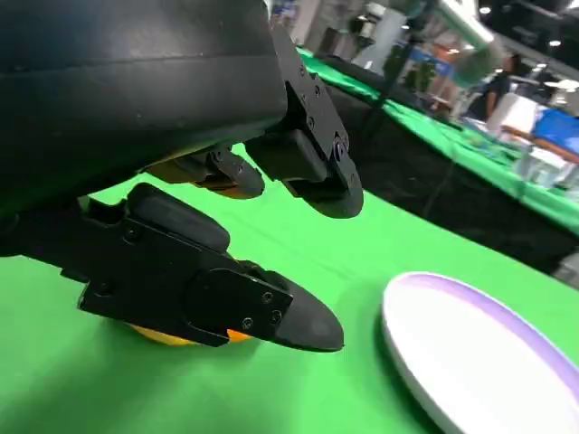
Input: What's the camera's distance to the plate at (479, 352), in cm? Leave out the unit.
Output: 31
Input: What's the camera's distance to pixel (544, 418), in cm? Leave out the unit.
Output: 27
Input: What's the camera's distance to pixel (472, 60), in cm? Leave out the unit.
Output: 138
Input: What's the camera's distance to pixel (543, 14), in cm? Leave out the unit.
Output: 480
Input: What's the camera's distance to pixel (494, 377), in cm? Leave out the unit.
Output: 29
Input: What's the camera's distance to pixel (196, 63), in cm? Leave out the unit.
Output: 7
